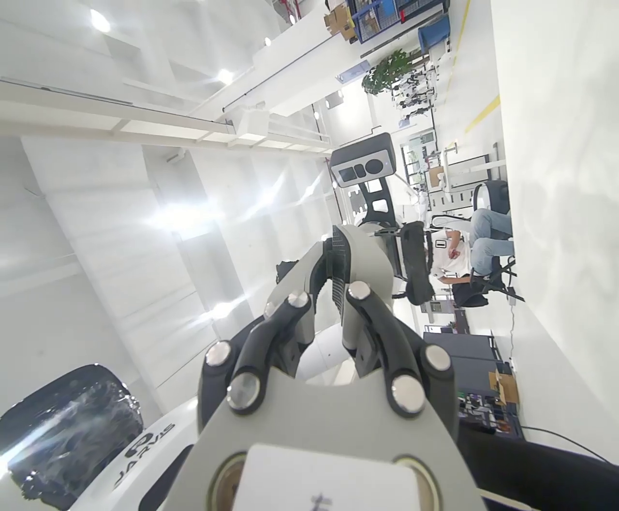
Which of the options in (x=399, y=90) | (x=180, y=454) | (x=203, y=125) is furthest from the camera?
(x=399, y=90)

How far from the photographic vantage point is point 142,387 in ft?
12.541

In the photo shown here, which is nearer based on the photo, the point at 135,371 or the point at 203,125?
the point at 135,371

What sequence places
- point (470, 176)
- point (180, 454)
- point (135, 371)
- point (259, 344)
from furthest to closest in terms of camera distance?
point (135, 371) → point (470, 176) → point (180, 454) → point (259, 344)

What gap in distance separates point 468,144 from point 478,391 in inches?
167.41

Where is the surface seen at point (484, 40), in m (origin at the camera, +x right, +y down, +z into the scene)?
(1.889, -2.392, 2.597)

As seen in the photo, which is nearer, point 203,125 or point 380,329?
point 380,329

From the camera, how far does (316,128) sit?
6.504 meters

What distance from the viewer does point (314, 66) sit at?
4.679 meters

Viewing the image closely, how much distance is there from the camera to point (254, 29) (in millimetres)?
5159

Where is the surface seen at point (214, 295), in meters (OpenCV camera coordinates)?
(-2.419, 1.219, 4.583)

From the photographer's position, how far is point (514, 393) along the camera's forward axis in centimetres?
299.2

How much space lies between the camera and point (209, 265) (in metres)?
4.574

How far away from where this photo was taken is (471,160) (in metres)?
3.411

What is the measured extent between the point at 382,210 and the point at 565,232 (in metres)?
0.200

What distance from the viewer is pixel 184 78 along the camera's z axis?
4.225 meters

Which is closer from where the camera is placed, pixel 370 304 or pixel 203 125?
pixel 370 304

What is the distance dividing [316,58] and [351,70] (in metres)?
0.836

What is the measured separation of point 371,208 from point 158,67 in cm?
535.3

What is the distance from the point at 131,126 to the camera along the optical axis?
12.195ft

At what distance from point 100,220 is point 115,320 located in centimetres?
168.1

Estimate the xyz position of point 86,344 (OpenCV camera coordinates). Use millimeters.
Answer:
(-3725, 1634, 3319)

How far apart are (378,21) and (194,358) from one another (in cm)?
742.3
